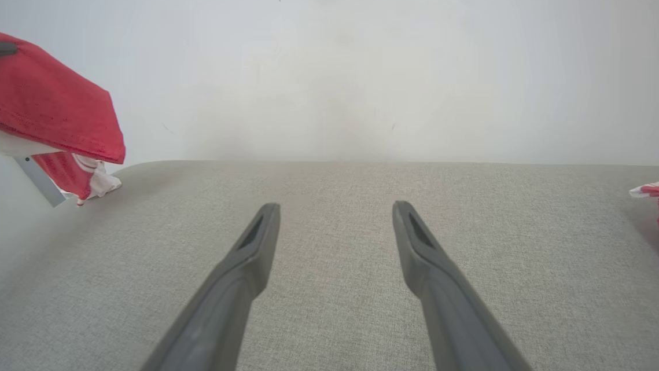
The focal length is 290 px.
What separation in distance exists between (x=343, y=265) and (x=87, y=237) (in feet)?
1.187

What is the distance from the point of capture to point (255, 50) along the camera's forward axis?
22.72 inches

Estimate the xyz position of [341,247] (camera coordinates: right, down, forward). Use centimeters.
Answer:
(1.2, 6.2, 27.7)

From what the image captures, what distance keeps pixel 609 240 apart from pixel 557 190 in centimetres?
8.9

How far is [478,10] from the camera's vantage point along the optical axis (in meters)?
0.425

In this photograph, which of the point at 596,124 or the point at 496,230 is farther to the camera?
the point at 596,124

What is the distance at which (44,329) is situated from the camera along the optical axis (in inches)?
10.41

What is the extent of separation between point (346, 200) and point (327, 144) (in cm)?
30.2

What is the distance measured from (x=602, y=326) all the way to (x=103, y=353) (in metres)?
0.390

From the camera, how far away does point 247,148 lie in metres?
0.705

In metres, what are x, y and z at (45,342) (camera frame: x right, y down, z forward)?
(-0.265, 0.147, 0.251)

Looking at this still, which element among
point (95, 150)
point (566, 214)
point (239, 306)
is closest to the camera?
point (239, 306)

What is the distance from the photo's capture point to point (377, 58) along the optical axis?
20.00 inches

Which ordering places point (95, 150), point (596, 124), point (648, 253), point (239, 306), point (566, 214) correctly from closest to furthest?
point (239, 306), point (648, 253), point (566, 214), point (95, 150), point (596, 124)

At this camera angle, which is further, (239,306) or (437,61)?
(437,61)

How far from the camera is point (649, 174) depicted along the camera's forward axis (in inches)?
12.52

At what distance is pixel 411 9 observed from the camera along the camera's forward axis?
0.455m

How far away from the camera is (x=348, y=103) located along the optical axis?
1.859 feet

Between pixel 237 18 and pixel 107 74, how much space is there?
427mm

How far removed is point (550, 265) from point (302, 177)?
0.315 meters

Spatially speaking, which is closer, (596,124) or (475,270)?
(475,270)

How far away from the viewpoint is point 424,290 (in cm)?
7.7

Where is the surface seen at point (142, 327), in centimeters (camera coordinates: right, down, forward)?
(-16.4, 12.4, 24.3)
